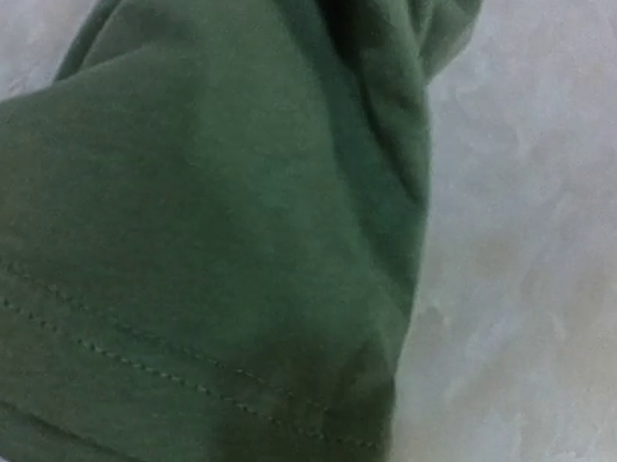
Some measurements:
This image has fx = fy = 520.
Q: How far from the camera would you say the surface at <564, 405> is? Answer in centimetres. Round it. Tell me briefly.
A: The surface at <564, 405> has a depth from the camera of 13 cm.
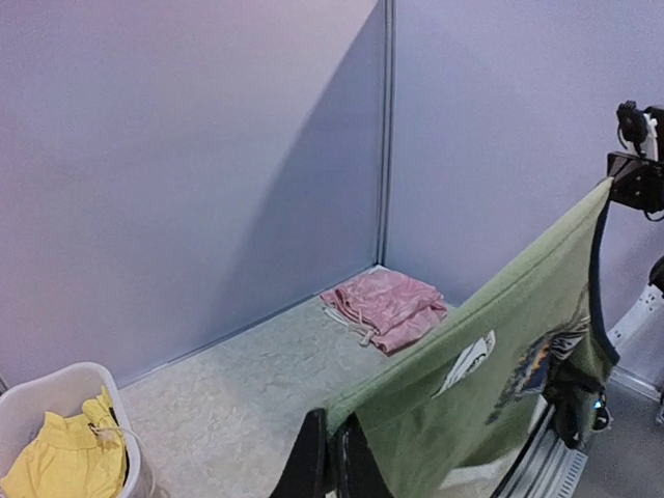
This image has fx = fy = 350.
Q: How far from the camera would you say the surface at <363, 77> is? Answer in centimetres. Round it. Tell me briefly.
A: The surface at <363, 77> has a depth from the camera of 94 cm.
